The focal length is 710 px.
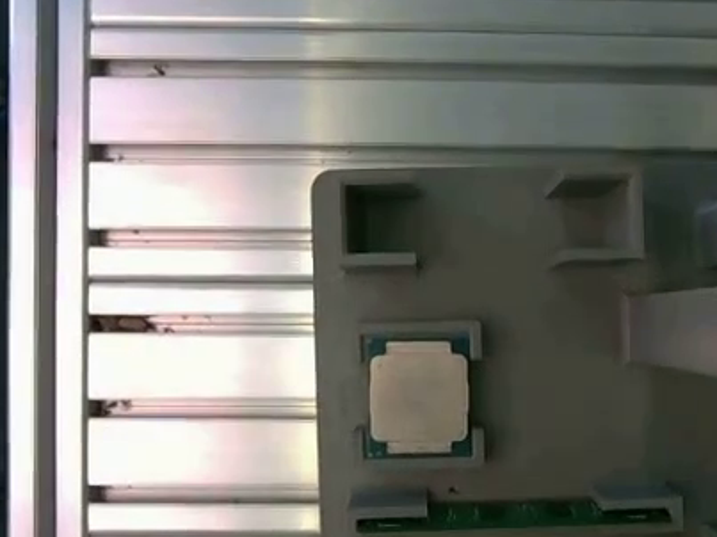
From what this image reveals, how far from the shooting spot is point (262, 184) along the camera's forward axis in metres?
0.339

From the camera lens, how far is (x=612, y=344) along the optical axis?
1.026ft

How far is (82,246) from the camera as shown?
1.130 ft

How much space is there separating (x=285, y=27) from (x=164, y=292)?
0.137m

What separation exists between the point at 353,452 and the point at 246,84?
0.584 feet

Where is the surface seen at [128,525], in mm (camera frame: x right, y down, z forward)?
(-107, 121, 336)

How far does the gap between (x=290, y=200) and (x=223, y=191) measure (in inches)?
1.26

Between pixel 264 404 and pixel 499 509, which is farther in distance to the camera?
pixel 264 404

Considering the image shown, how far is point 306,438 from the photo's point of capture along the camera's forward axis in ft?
1.078

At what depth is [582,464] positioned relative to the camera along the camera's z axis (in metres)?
0.311

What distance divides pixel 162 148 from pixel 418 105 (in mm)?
122

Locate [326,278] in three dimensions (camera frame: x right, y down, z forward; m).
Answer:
(-0.014, 0.005, 0.326)

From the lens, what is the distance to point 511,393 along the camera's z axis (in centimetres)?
31.6

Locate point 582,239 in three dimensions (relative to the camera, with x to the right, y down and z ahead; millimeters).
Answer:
(103, -14, 316)

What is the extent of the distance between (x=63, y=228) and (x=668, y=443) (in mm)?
299

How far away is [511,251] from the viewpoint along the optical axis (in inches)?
12.56

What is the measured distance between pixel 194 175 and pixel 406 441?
15.8 cm

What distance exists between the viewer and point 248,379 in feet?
1.095

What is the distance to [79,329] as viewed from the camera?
0.342 metres

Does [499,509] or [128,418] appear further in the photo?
[128,418]

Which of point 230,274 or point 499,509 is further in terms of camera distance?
point 230,274
